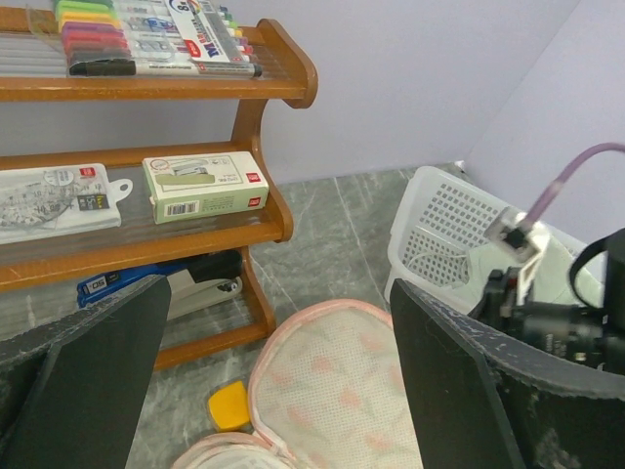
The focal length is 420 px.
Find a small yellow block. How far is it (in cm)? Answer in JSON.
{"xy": [229, 400], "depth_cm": 43.7}
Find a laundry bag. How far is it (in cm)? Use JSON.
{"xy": [326, 393], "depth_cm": 46.0}
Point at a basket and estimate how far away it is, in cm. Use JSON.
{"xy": [447, 210], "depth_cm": 71.0}
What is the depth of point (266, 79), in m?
0.34
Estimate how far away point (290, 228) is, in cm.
42.2
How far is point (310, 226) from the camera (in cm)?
66.9
